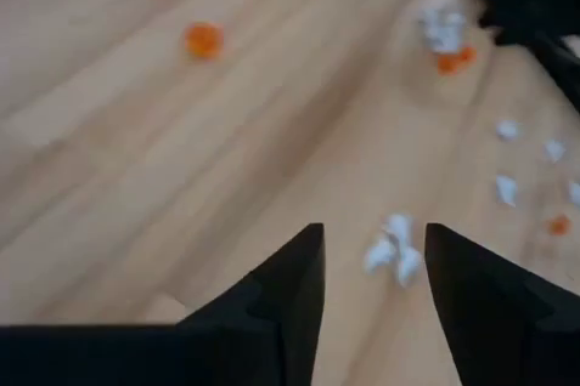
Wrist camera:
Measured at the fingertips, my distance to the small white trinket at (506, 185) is 37.9 centimetres.
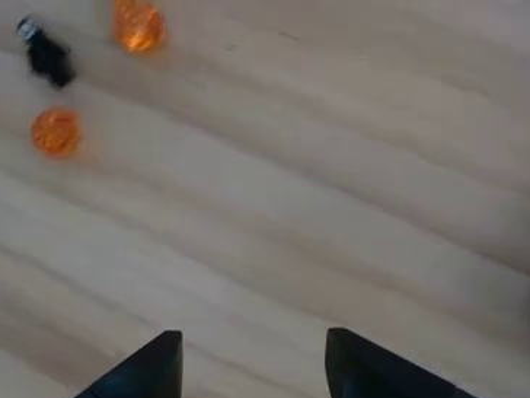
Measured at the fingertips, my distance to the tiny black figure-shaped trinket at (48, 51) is 19.6 centimetres.
